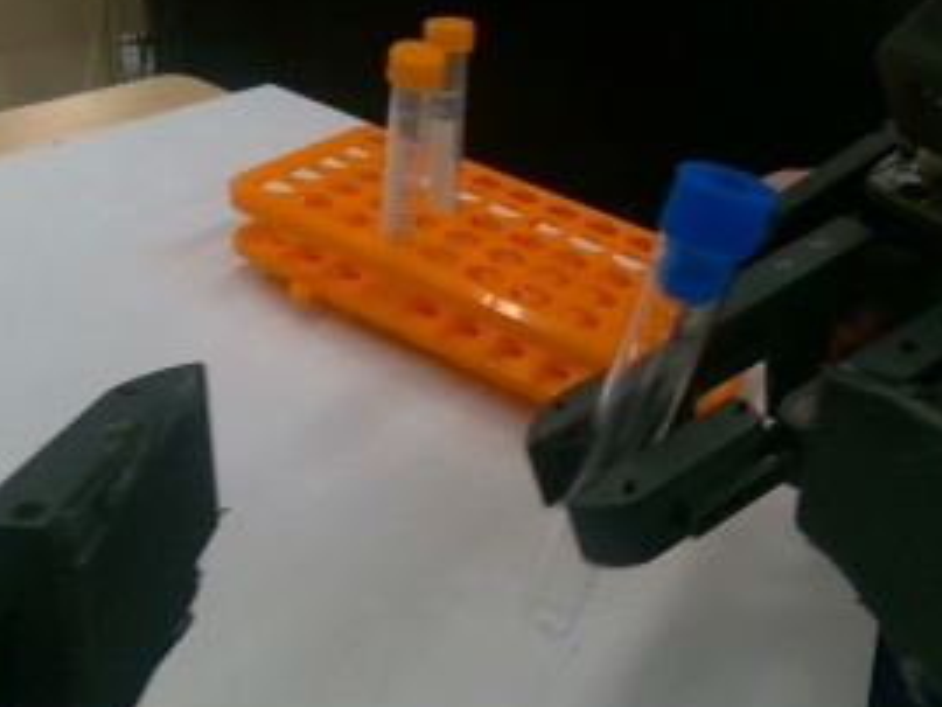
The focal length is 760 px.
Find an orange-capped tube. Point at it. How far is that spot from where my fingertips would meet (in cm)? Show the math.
Where the fingertips would meet: at (494, 445), depth ≈ 11.4 cm
Orange-capped tube: at (418, 61), depth ≈ 27.8 cm
Forward = object depth − fingertip depth = 27.8 − 11.4 = 16.4 cm
Right of the fingertips ≈ -1.4 cm
Down from the fingertips ≈ -13.0 cm
Straight-line distance = √(forward² + right² + down²) = √(16.4² + (-1.4)² + (-13.0)²) = 21.0 cm
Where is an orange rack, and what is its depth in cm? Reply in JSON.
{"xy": [506, 288], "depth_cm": 32.1}
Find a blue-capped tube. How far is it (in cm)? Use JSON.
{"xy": [723, 201], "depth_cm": 11.8}
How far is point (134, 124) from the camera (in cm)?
50.3
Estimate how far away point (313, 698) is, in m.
0.219
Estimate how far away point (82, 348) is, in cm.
32.0
